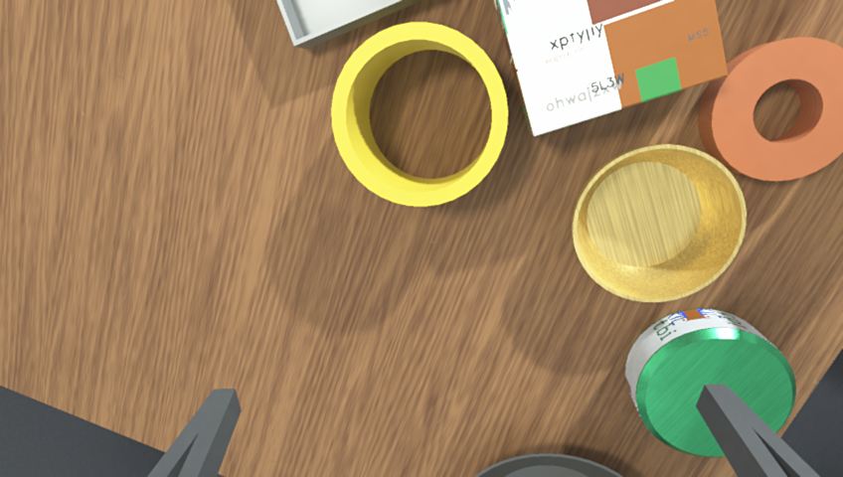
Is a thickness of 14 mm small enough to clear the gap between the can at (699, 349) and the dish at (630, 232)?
yep
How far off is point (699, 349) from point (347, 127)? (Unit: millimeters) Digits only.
229
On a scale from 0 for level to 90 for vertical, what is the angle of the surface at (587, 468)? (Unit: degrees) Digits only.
38
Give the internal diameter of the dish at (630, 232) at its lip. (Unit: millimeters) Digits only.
83
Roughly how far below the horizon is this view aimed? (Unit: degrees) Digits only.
72
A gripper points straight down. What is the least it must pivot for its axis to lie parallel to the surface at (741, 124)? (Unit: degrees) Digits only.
90
